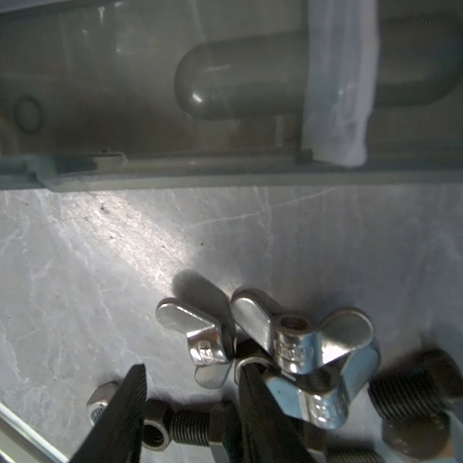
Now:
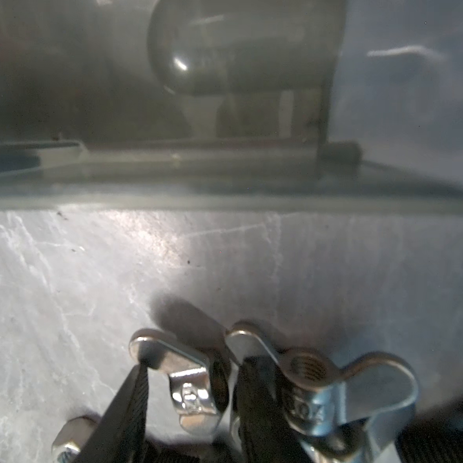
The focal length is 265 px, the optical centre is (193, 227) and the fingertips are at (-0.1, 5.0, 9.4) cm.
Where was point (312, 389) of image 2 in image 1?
[296, 336]
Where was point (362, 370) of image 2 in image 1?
[333, 320]
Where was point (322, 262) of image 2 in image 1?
[303, 241]
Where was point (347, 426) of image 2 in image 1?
[326, 370]
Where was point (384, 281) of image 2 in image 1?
[350, 255]
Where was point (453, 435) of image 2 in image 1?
[410, 376]
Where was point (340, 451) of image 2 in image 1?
[321, 390]
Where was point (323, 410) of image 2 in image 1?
[305, 352]
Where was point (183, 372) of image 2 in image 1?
[199, 331]
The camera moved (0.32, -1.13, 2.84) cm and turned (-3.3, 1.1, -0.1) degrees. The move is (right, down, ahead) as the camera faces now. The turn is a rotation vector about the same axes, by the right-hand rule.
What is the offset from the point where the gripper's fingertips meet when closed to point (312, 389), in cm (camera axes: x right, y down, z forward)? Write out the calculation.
In image 1: (296, 336)
Lens distortion: small
With the camera's turn undone = (296, 336) rotated by (3.3, -1.1, 0.1) degrees = (288, 318)
Shift in y = 318 − 389 = -71 px
Pixels from centre = 318 − 227 = 91 px
Depth = (focal length × move down − pixels from centre × move ahead) ÷ shift = (265 × (-1.13) − 91 × 2.84) ÷ (-71) = (-299.45 − 258.44) ÷ (-71) = -557.89 ÷ (-71) = 7.9 cm
Right of the camera ≈ 3.6 cm
Down from the camera ≈ 4.5 cm
Offset = (right, down, depth) − fingertips = (3.6, 4.5, 7.9) − (-0.1, 5.0, 9.4) = (3.7, -0.5, -1.5) cm
Would the fingertips close on that exact spot? maybe
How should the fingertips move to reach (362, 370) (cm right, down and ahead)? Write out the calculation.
In image 1: (333, 320)
Lens distortion: small
With the camera's turn undone = (333, 320) rotated by (3.3, -1.1, 0.1) degrees = (324, 303)
Shift in y = 303 − 370 = -67 px
Pixels from centre = 303 − 227 = 76 px
Depth = (focal length × move down − pixels from centre × move ahead) ÷ shift = (265 × (-1.13) − 76 × 2.84) ÷ (-67) = (-299.45 − 215.84) ÷ (-67) = -515.29 ÷ (-67) = 7.7 cm
Right of the camera ≈ 5.0 cm
Down from the camera ≈ 3.9 cm
Offset = (right, down, depth) − fingertips = (5.0, 3.9, 7.7) − (-0.1, 5.0, 9.4) = (5.1, -1.1, -1.7) cm
Would the fingertips close on that exact spot? no
